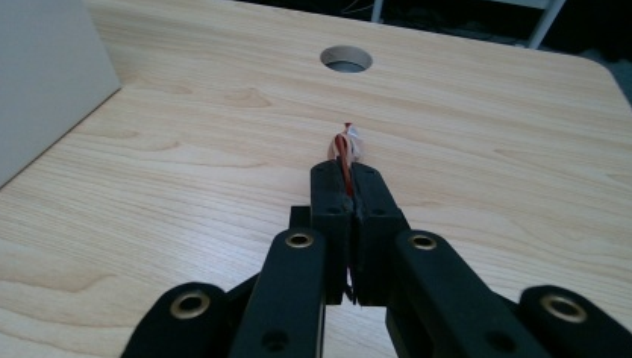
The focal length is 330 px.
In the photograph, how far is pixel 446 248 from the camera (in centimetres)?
7.1

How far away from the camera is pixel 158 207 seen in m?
0.195

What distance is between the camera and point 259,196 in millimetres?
204

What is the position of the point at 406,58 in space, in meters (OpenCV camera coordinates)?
(0.088, -0.117, 0.319)

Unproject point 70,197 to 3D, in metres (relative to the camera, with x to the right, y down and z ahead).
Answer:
(-0.148, 0.011, 0.197)

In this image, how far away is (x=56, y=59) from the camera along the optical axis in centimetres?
21.1

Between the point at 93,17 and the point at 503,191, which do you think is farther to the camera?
the point at 93,17

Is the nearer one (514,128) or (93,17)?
(514,128)

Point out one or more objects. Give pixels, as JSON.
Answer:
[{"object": "thin red sachet", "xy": [344, 152]}]

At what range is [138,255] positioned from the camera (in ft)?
0.573

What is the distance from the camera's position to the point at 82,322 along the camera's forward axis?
0.152m

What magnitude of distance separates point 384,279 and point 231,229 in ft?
0.409

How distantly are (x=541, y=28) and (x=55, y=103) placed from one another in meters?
1.734

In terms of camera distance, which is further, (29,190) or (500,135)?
(500,135)

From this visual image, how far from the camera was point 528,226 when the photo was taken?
0.656 feet

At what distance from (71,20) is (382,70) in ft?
0.782

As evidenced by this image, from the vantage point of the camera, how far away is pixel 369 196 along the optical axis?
88mm

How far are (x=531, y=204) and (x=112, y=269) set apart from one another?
0.249m
